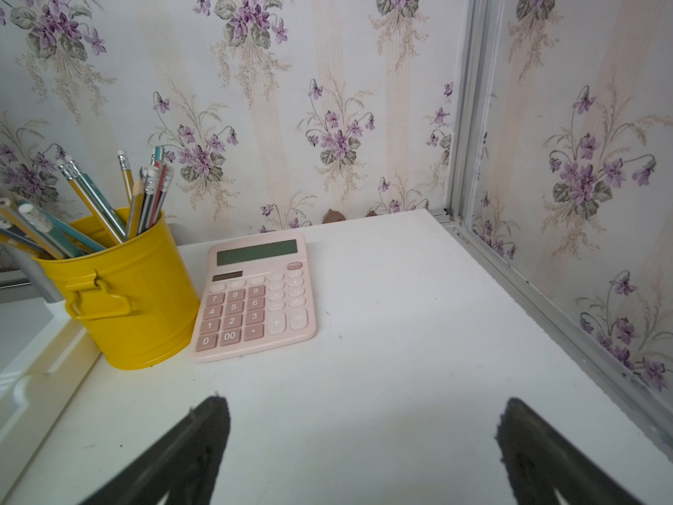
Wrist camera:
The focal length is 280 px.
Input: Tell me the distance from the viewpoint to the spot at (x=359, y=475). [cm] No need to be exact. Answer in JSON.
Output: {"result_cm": 18}
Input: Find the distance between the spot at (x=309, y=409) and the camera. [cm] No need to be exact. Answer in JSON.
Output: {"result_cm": 22}
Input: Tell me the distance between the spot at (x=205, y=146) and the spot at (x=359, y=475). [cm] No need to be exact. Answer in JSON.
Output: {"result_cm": 45}
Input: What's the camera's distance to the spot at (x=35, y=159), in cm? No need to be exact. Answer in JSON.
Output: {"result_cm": 43}
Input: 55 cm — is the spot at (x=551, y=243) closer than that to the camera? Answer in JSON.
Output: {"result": true}
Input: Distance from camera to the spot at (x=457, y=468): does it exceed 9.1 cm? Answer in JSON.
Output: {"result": true}
